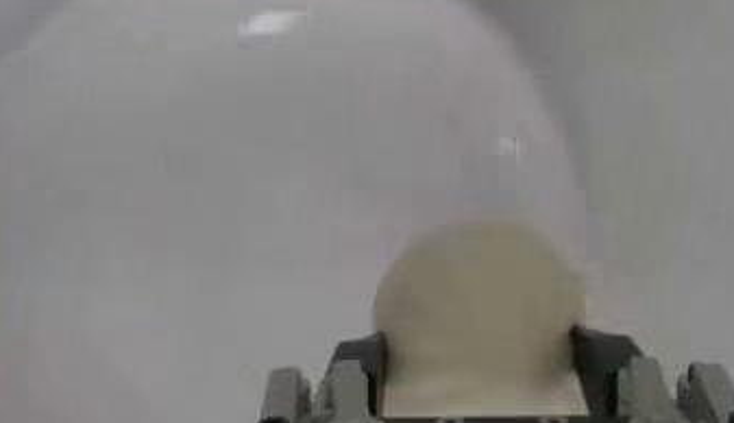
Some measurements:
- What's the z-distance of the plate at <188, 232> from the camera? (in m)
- 0.372 m
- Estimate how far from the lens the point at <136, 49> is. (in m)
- 0.350 m
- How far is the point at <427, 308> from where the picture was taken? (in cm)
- 23.0 cm
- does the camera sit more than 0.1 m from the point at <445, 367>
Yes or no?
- Yes
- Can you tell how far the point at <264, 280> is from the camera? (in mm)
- 383 mm
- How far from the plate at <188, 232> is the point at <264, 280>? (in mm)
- 45 mm
